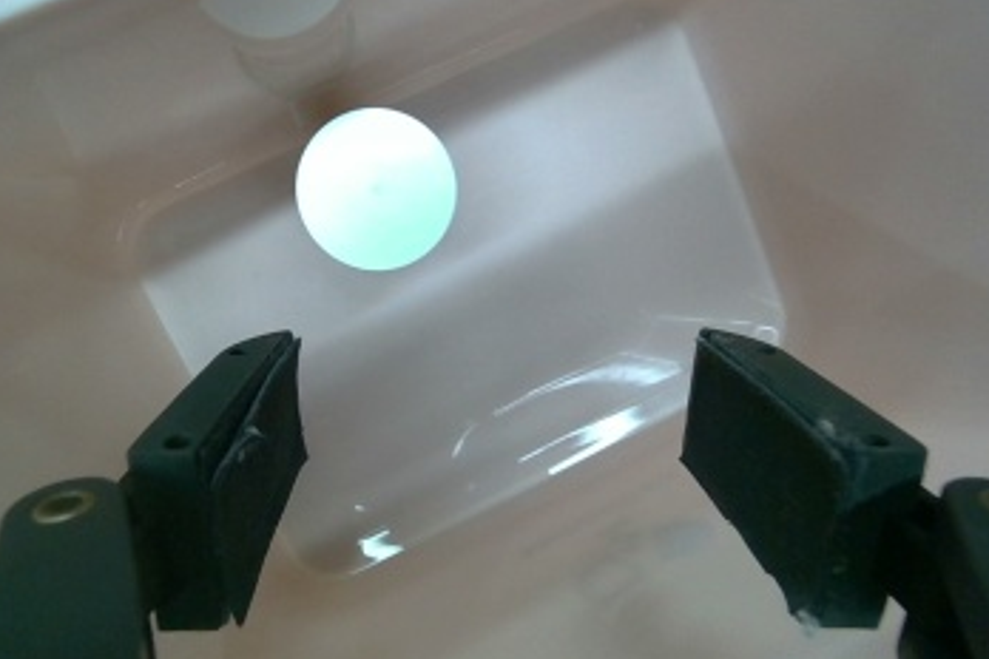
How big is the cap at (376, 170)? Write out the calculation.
True size ~ 4.0 cm
Edge pixels: (376, 109), (376, 271)
Apparent size = 271 - 109 = 162 px
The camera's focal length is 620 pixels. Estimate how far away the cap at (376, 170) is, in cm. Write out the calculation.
Distance = focal length * true size / apparent size = 620 * 4.0 / 162 = 15.3 cm
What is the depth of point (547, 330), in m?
0.222
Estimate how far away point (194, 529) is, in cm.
6.8
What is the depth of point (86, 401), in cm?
13.7
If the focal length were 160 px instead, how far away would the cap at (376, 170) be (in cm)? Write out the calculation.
Distance = focal length * true size / apparent size = 160 * 4.0 / 162 = 4.0 cm
